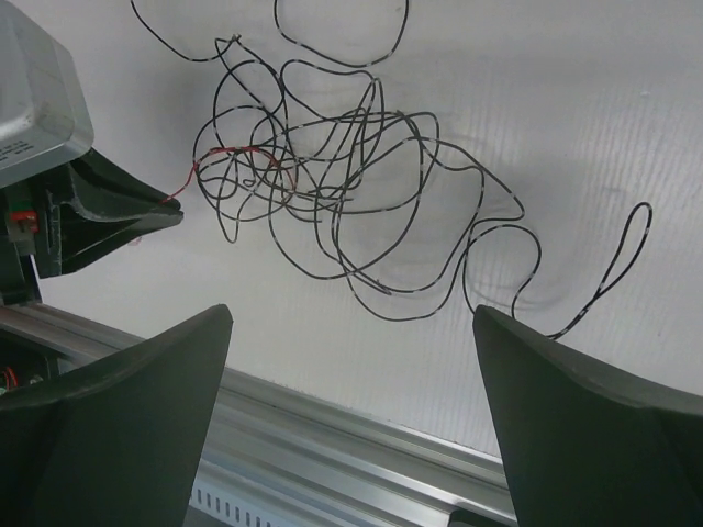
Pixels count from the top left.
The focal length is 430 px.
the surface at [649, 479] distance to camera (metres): 0.06
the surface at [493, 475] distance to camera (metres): 0.30
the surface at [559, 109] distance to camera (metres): 0.22
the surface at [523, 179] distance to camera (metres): 0.23
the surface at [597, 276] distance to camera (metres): 0.23
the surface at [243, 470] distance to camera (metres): 0.38
